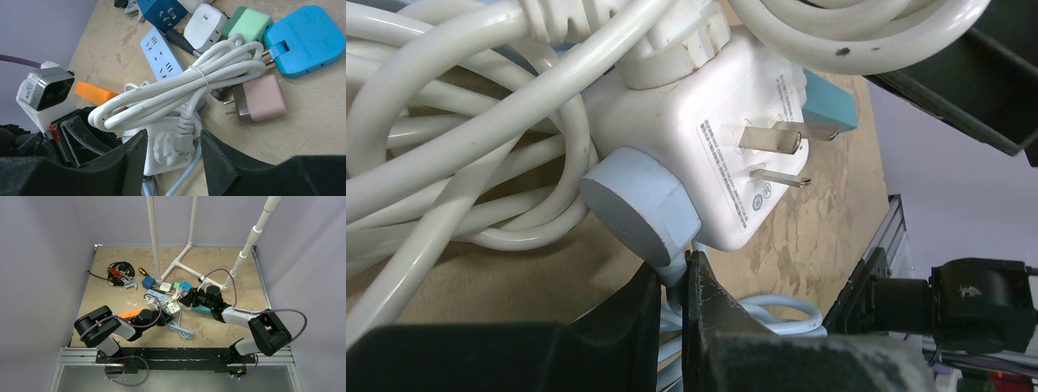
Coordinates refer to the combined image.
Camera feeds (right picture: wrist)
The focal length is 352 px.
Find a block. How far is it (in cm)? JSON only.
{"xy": [713, 122], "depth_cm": 9.2}
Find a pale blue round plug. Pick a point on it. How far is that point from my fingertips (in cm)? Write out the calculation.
Where the fingertips would meet: at (678, 257), depth: about 14.8 cm
Pale blue round plug: at (640, 204), depth: about 9.1 cm
Ahead = object depth - fingertip depth = 9.1 - 14.8 = -5.7 cm
Right of the fingertips: about -0.7 cm
Down from the fingertips: about -2.3 cm
Distance = sqrt(ahead^2 + right^2 + down^2) = sqrt((-5.7)^2 + (-0.7)^2 + (-2.3)^2) = 6.2 cm
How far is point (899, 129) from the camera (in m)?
0.61
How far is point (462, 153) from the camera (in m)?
0.07
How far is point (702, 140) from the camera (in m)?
0.09
